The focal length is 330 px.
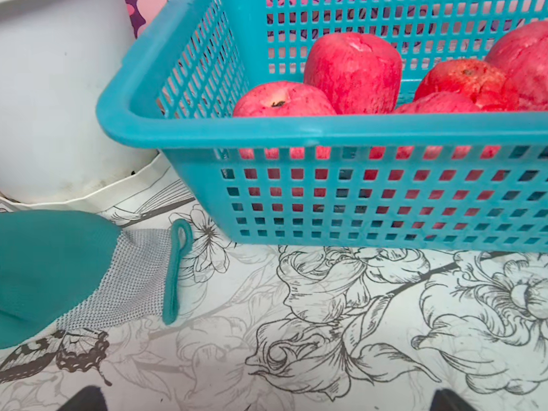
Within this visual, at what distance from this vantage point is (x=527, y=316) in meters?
0.173

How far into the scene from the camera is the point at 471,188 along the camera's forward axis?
0.486ft

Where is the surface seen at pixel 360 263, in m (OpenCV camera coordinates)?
(0.053, 0.034, 0.201)

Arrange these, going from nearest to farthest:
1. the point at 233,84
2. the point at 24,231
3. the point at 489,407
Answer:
1. the point at 489,407
2. the point at 24,231
3. the point at 233,84

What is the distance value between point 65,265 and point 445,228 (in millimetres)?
218

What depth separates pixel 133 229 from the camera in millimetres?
216

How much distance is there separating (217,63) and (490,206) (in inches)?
7.96

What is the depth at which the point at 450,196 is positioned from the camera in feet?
0.503

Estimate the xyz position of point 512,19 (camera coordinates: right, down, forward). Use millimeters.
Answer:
(209, -152, 298)

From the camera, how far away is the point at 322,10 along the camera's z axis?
30.7 centimetres

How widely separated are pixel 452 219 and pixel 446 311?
0.048 metres

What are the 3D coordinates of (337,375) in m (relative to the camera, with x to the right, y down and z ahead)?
(0.031, 0.078, 0.159)

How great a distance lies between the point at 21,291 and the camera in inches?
7.37

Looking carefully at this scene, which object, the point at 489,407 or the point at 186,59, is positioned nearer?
the point at 489,407

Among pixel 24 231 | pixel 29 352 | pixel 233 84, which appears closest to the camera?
pixel 29 352

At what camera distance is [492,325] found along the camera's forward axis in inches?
6.75

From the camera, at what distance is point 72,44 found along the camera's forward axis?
17.8 cm

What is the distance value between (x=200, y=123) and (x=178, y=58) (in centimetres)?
9.5

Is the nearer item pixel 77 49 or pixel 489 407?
pixel 489 407

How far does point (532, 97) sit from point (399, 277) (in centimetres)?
14.9

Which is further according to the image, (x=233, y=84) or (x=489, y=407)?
(x=233, y=84)

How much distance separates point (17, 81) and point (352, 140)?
0.176m

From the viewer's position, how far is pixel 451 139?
10.9 cm
